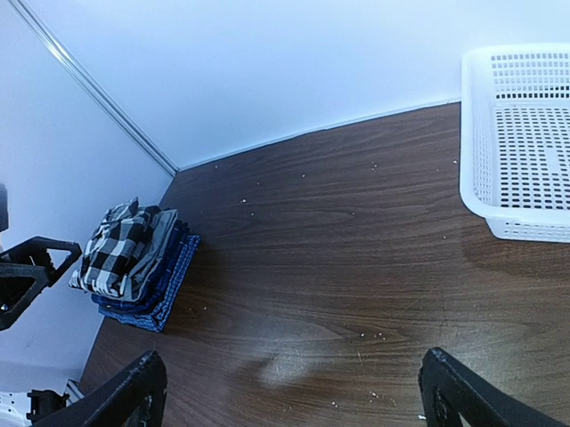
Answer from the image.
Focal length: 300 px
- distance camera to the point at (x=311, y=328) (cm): 37.8
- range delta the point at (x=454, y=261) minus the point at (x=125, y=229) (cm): -17.5
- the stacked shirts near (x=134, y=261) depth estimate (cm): 50.4
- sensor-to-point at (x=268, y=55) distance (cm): 55.7
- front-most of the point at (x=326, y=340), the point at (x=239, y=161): point at (x=326, y=340)
